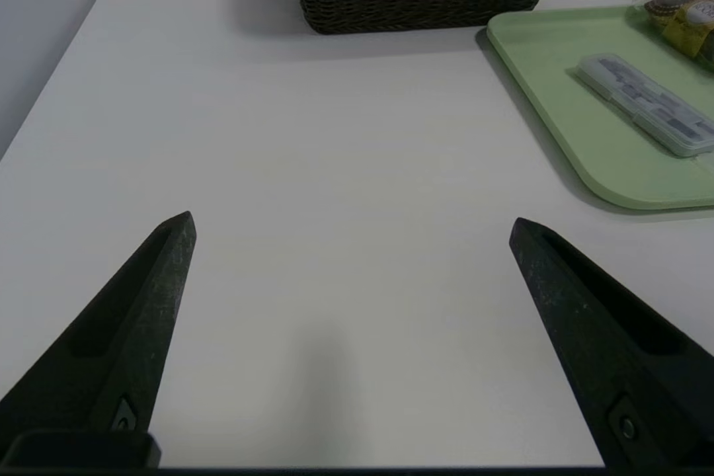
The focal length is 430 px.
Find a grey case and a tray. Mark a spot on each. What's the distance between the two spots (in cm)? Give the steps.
Grey case: pixel (649, 104), depth ≈ 32.0 cm
Tray: pixel (596, 153), depth ≈ 30.6 cm
Offset across the image ≈ 6.4 cm
Depth offset = 32.0 - 30.6 = 1.4 cm
Distance = sqrt(offset across the image^2 + depth offset^2) = sqrt(6.4^2 + 1.4^2) = 6.6 cm
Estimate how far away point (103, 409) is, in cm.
6.7
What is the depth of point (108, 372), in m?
0.07
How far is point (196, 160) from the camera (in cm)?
31.7
